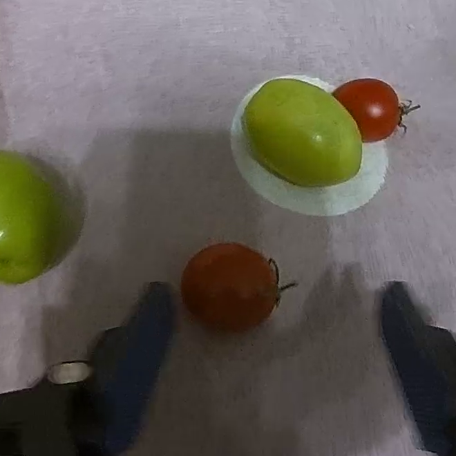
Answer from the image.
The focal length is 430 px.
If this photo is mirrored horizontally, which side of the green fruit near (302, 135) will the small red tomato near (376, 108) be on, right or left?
left
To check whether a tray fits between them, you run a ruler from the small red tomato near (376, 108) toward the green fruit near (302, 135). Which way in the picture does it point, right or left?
left
